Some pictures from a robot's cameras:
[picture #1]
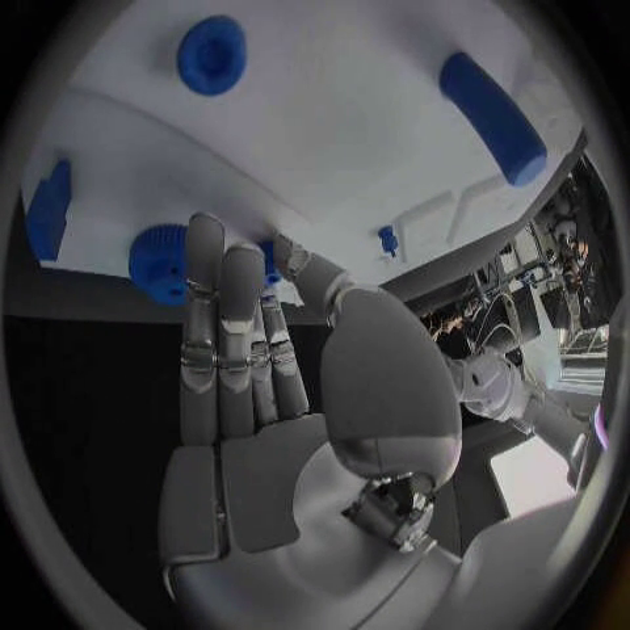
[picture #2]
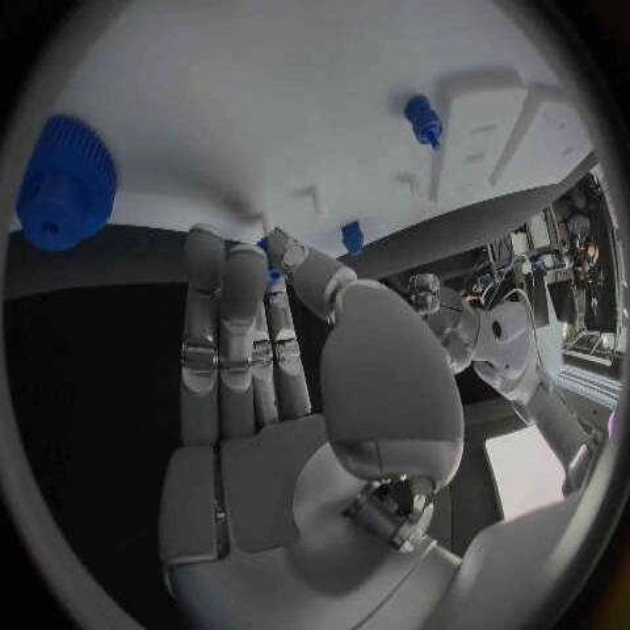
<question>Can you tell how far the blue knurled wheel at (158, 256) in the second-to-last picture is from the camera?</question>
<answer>79mm from the camera.</answer>
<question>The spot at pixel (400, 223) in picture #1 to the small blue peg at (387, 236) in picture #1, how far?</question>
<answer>Straight line: 17mm.</answer>
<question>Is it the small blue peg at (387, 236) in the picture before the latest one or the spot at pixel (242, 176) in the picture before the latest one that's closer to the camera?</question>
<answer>The spot at pixel (242, 176) in the picture before the latest one is closer to the camera.</answer>
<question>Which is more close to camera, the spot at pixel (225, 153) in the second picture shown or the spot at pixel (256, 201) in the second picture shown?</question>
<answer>The closer one is the spot at pixel (225, 153) in the second picture shown.</answer>
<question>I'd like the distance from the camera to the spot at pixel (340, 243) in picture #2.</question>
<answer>About 220mm from the camera.</answer>
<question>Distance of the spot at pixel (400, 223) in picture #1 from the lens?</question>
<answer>Depth: 136mm.</answer>
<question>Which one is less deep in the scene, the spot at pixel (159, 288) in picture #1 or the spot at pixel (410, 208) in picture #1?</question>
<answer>That would be the spot at pixel (159, 288) in picture #1.</answer>
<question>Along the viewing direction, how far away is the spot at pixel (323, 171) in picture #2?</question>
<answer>96mm, roughly.</answer>
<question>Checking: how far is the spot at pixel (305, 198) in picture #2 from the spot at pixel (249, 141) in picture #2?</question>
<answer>~59mm</answer>
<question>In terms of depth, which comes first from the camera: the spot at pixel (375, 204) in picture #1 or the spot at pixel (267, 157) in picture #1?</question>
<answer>Going with the spot at pixel (267, 157) in picture #1.</answer>
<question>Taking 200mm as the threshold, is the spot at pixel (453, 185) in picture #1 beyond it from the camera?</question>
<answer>no</answer>
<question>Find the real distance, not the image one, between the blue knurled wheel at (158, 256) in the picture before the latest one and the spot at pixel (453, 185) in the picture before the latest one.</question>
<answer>That's roughly 208mm.</answer>
